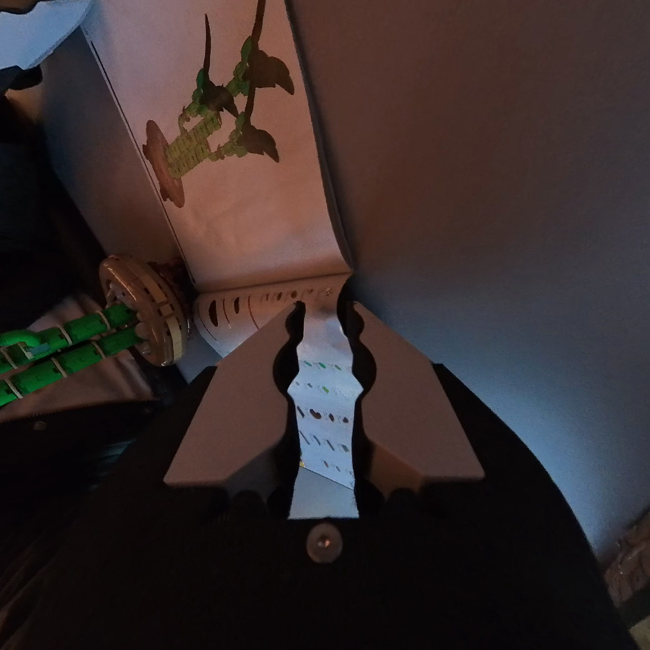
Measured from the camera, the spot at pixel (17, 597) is 247 millimetres away.
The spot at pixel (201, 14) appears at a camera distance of 146 millimetres.
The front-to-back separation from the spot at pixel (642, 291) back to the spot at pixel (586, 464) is 30 millimetres.
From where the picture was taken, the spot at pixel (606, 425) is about 108 millimetres away.
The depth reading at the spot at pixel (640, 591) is 97 millimetres.
